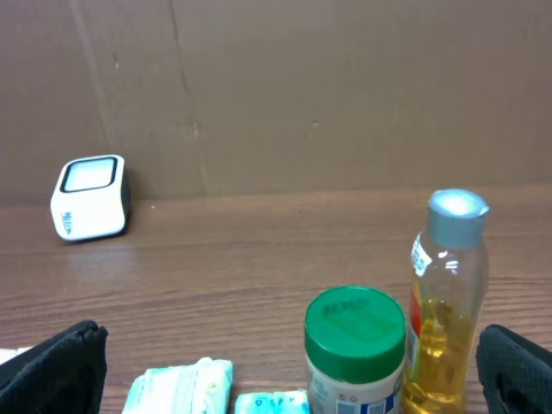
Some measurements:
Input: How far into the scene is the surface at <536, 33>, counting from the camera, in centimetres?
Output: 50.5 cm
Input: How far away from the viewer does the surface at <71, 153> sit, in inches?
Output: 25.2 in
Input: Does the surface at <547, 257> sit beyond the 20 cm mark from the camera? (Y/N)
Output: Y
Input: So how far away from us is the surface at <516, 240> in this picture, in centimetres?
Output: 44.5 cm
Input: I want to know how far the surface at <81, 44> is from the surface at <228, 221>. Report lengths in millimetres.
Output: 339 mm
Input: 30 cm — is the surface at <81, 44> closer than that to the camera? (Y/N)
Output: N
